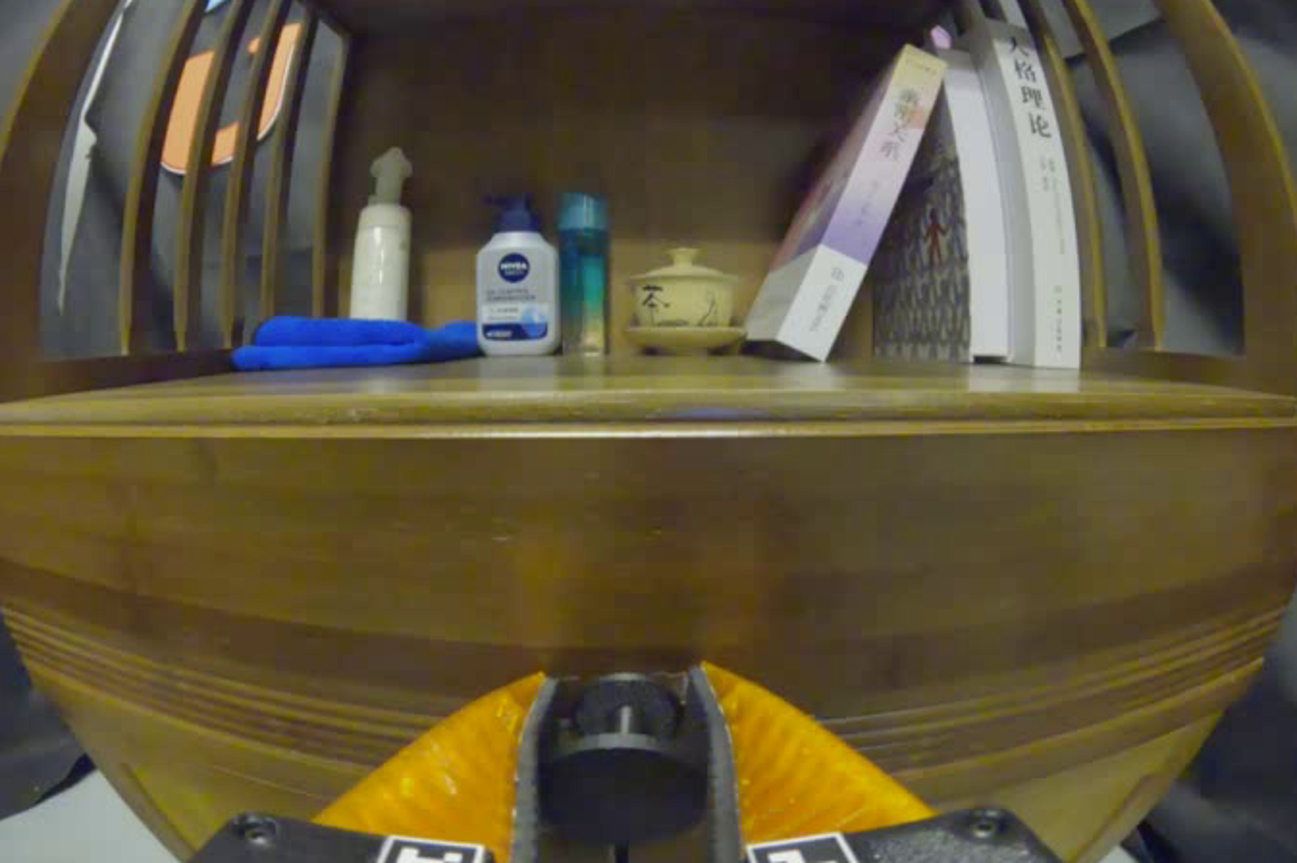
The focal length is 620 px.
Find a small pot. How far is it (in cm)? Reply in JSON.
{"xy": [679, 291], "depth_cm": 39.4}
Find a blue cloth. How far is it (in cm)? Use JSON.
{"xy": [284, 330], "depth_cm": 34.4}
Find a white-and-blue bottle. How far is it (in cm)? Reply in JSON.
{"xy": [515, 257], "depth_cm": 42.5}
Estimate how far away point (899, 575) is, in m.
0.13
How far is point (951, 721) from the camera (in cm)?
13.2
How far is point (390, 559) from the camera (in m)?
0.13
